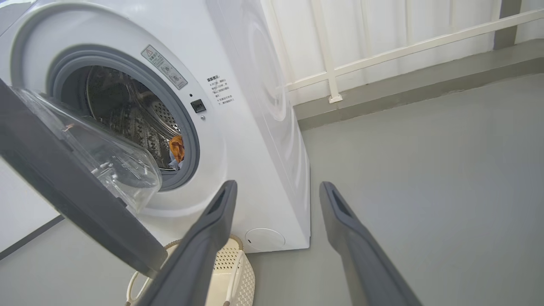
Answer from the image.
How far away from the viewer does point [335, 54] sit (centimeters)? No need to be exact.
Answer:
102
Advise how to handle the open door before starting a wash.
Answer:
Swing it gently shut until it latches.
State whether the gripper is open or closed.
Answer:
Open
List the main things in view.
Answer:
Washing machine, orange fabric, basket, railing, gripper fingers, grey floor
